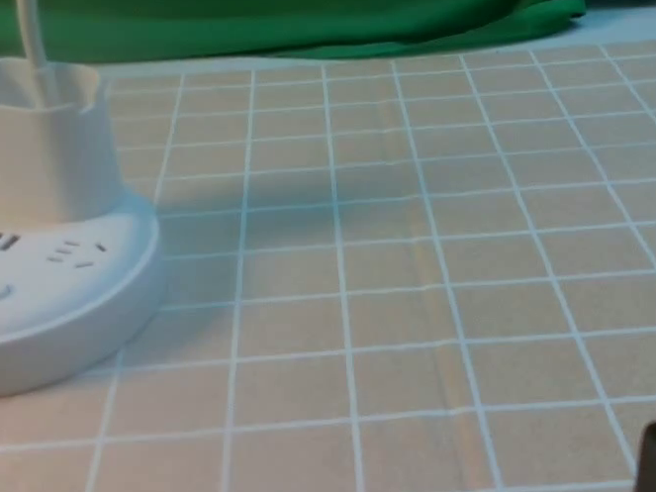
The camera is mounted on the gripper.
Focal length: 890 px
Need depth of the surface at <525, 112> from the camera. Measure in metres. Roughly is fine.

0.54 metres

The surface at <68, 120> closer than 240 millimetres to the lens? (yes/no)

No

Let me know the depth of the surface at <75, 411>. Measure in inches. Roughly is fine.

14 inches

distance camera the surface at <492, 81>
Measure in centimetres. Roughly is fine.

58 centimetres

